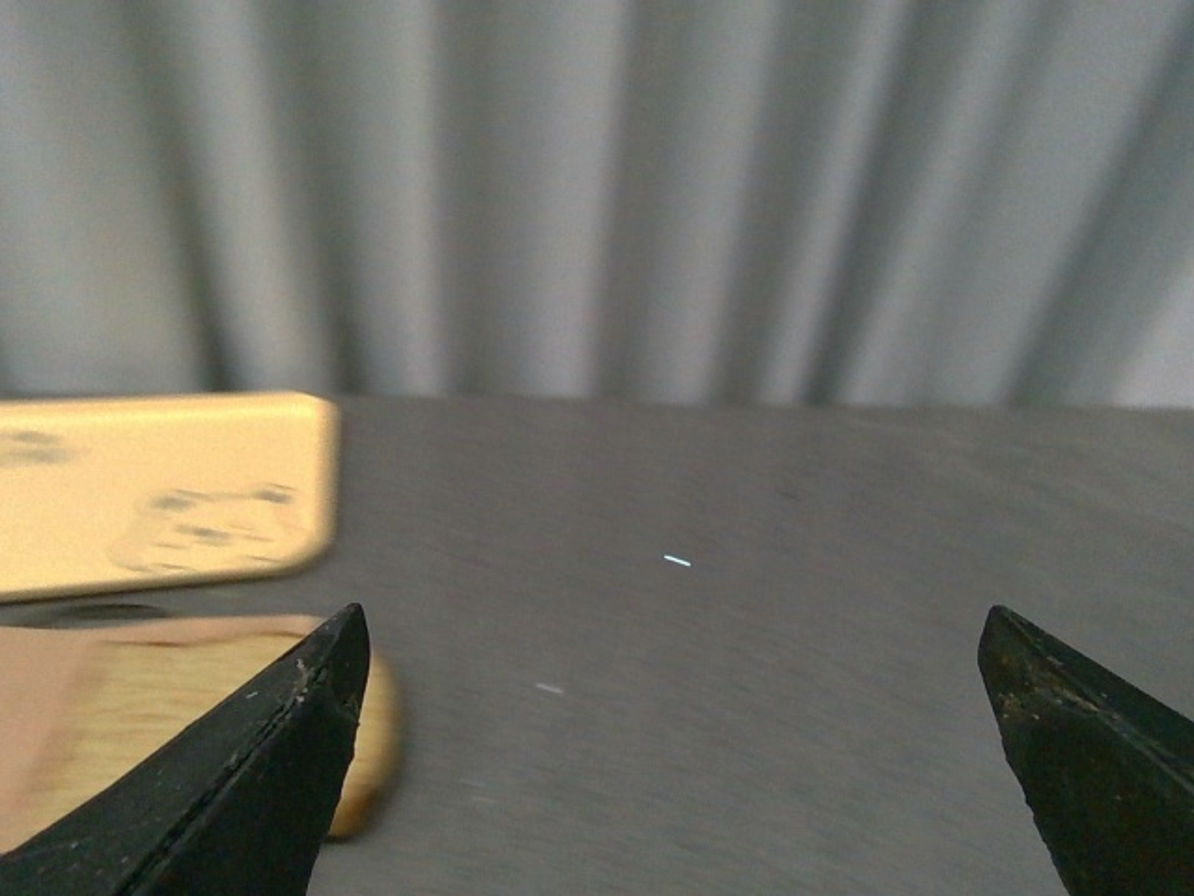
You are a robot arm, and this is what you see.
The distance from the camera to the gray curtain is 65.7cm.
